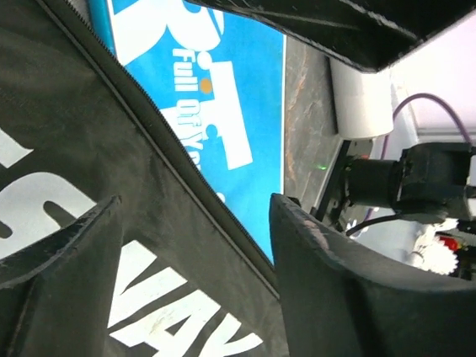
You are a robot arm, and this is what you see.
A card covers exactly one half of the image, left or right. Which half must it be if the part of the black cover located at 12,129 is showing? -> right
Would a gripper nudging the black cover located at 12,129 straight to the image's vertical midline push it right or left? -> right
